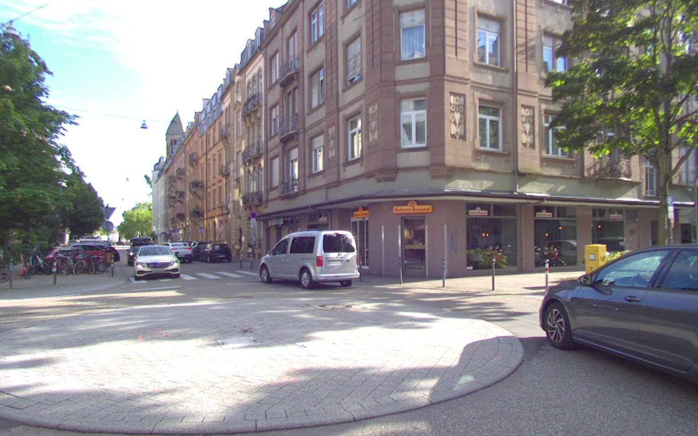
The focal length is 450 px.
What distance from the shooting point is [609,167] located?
22.2 m

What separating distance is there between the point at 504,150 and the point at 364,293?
34.5ft

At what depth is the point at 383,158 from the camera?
60.4 feet

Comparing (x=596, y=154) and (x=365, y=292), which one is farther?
(x=596, y=154)

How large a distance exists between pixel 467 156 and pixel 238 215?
26.0 meters

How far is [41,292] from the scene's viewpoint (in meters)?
13.7

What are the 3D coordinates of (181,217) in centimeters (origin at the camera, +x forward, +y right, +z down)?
(6621, -2534, -13)

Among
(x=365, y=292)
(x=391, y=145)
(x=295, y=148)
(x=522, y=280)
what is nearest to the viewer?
(x=365, y=292)

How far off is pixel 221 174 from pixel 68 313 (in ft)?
113

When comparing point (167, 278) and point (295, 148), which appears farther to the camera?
point (295, 148)

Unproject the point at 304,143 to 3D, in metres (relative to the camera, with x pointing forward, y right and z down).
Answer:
(25.88, -2.58, -4.17)

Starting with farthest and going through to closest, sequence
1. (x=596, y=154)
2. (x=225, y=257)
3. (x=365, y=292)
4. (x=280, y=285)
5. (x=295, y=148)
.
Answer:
(x=225, y=257), (x=295, y=148), (x=596, y=154), (x=280, y=285), (x=365, y=292)

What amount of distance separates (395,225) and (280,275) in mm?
5549

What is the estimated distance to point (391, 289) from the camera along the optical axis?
1373 centimetres

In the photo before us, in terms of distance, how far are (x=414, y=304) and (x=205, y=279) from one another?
11.0 m

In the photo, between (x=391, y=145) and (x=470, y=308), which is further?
(x=391, y=145)

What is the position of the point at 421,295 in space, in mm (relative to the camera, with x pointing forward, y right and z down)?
(11900, 1909, 2007)

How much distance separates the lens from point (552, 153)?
69.6 feet

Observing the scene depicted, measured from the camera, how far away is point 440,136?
58.5 feet

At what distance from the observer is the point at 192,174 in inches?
2404

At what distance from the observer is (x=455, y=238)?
699 inches

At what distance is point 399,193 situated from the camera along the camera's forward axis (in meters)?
17.0

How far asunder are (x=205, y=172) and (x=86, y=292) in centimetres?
3950
